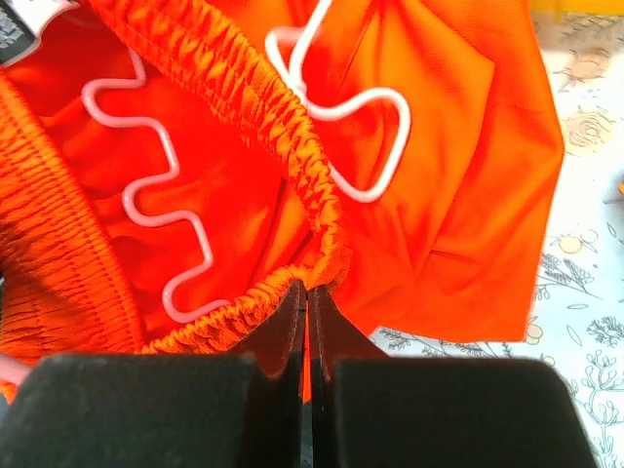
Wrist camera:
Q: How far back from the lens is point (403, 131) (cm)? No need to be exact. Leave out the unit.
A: 22
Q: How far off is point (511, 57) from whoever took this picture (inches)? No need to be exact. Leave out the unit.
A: 8
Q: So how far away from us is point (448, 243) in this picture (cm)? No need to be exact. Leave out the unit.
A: 23
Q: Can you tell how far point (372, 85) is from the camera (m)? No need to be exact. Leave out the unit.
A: 0.22
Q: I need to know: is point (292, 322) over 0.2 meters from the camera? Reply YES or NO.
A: NO
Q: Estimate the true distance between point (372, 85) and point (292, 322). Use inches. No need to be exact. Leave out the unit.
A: 7
